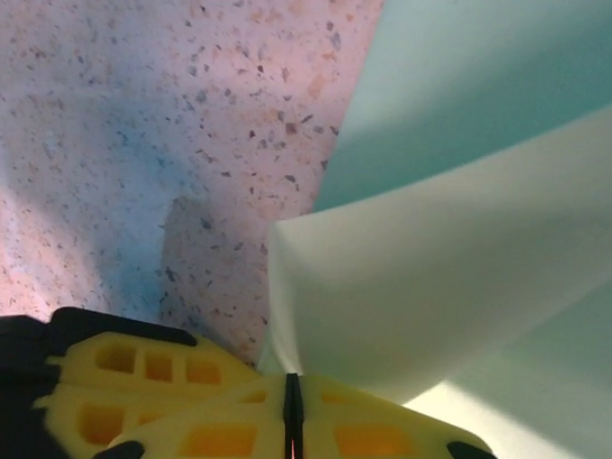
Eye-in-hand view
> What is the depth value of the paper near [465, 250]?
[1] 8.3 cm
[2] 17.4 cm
1
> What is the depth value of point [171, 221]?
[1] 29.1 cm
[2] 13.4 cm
2
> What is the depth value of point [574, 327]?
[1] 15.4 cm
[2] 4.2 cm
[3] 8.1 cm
3
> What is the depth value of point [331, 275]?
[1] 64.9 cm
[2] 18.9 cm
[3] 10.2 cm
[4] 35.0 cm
3
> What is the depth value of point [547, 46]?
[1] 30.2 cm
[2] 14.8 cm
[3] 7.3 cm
3
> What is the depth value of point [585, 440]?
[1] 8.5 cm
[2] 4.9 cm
1
